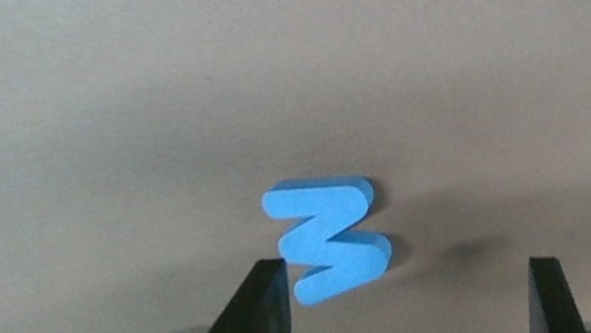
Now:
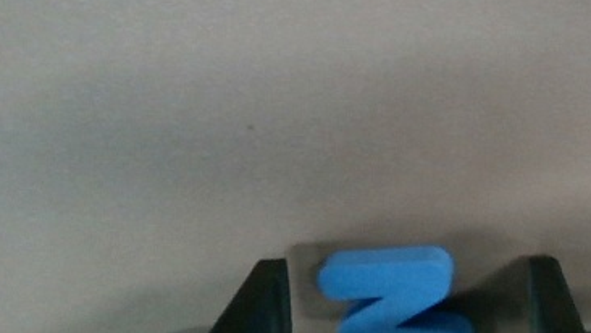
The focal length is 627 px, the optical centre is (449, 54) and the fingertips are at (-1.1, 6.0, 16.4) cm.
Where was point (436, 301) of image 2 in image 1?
[358, 219]
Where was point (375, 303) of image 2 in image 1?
[308, 220]
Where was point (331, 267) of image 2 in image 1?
[275, 192]
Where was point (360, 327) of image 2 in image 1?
[297, 241]
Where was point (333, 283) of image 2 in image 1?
[276, 205]
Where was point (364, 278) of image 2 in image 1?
[300, 200]
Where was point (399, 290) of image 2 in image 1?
[328, 210]
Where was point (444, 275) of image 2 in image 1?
[365, 198]
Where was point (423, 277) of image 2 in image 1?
[347, 199]
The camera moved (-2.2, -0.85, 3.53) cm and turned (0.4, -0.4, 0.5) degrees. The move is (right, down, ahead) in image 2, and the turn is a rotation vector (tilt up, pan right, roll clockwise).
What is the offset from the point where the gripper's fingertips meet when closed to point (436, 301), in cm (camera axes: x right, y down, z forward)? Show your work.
In image 1: (358, 219)
Lens distortion: small
Corrected for the turn = (358, 219) rotated by (-0.4, 0.4, -0.5) degrees = (364, 224)
Disparity in y = 224 − 301 = -77 px
Pixels from centre = 224 − 54 = 170 px
Depth = (focal length × move down − pixels from centre × move ahead) / disparity = (627 × (-0.85) − 170 × 3.53) / (-77) = (-532.95 − 600.1) / (-77) = -1133.05 / (-77) = 14.7 cm
Right of the camera = (x − centre x) × depth / focal length = (436 − 449) × 14.7 / 627 = -0.3 cm
Down from the camera = (y − centre y) × depth / focal length = (301 − 54) × 14.7 / 627 = 5.8 cm
Offset = (right, down, depth) − fingertips = (-0.3, 5.8, 14.7) − (-1.1, 6.0, 16.4) = (0.8, -0.2, -1.7) cm
Would closing now pinch that exact spot? yes
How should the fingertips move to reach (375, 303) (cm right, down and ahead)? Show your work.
In image 1: (308, 220)
Lens distortion: small
Corrected for the turn = (308, 220) rotated by (-0.4, 0.4, -0.5) degrees = (314, 226)
Disparity in y = 226 − 303 = -77 px
Pixels from centre = 226 − 54 = 172 px
Depth = (focal length × move down − pixels from centre × move ahead) / disparity = (627 × (-0.85) − 172 × 3.53) / (-77) = (-532.95 − 607.16) / (-77) = -1140.11 / (-77) = 14.8 cm
Right of the camera = (x − centre x) × depth / focal length = (375 − 449) × 14.8 / 627 = -1.7 cm
Down from the camera = (y − centre y) × depth / focal length = (303 − 54) × 14.8 / 627 = 5.9 cm
Offset = (right, down, depth) − fingertips = (-1.7, 5.9, 14.8) − (-1.1, 6.0, 16.4) = (-0.6, -0.1, -1.6) cm
Would closing now pinch that exact spot? yes
